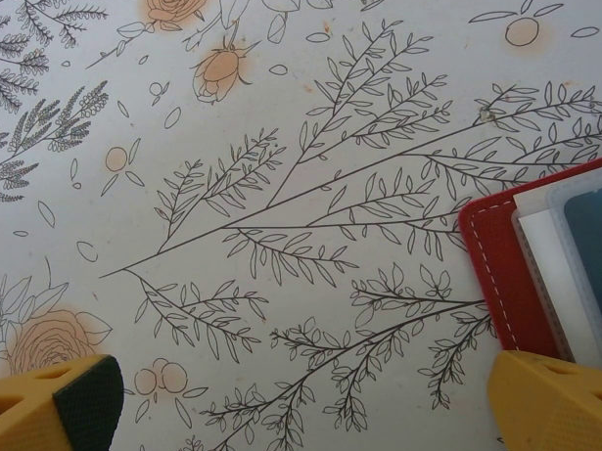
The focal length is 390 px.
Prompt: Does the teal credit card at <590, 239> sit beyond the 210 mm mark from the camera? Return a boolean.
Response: false

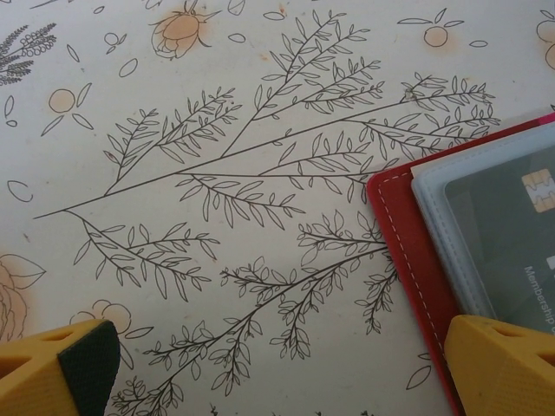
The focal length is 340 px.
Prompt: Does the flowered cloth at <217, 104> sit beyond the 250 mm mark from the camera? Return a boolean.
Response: false

